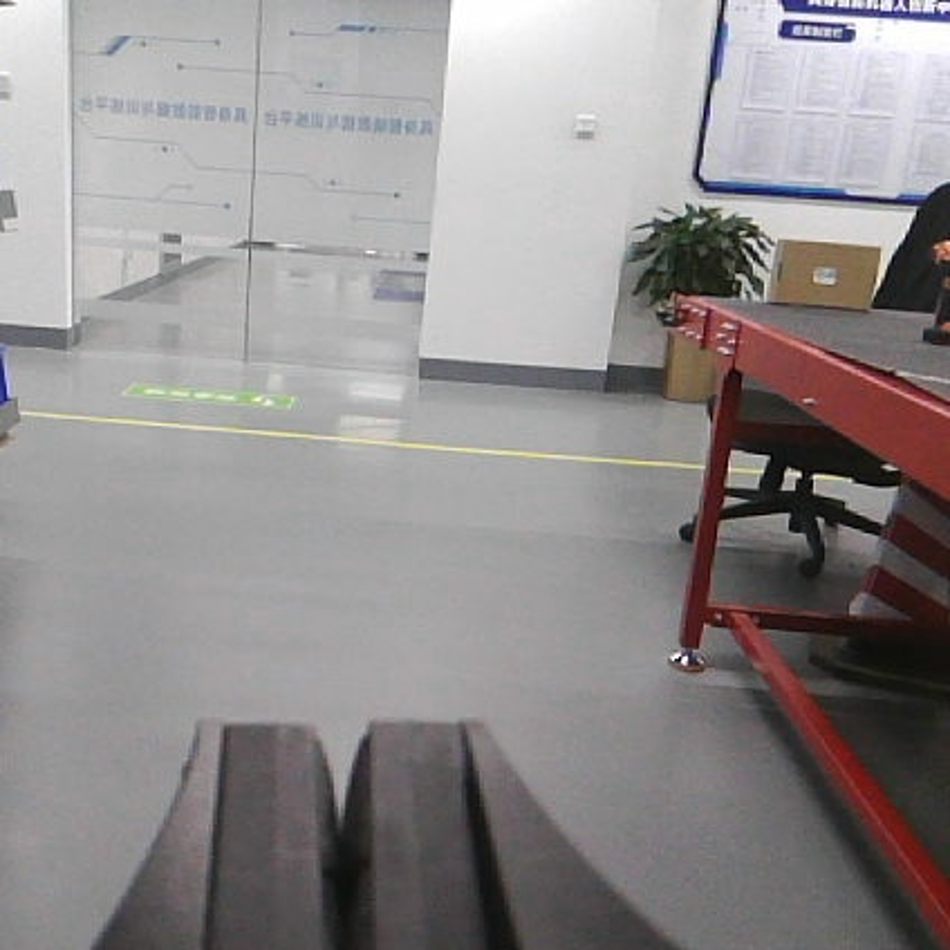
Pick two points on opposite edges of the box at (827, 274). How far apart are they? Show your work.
Actual size ≈ 23.0 cm
Opposite edges: (773, 270), (876, 278)
Size in pixels = √((876 − 773)² + (278 − 270)²) = 103 px
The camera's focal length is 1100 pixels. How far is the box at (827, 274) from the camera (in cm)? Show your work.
Distance = focal length × actual size ÷ size in pixels = 1100 × 23.0 ÷ 103 = 245.6 cm
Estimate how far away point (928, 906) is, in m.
1.427
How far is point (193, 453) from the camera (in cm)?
381.8
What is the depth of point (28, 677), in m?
2.144
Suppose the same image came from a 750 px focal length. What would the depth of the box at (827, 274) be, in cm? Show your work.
Distance = focal length × actual size ÷ size in pixels = 750 × 23.0 ÷ 103 = 167.5 cm
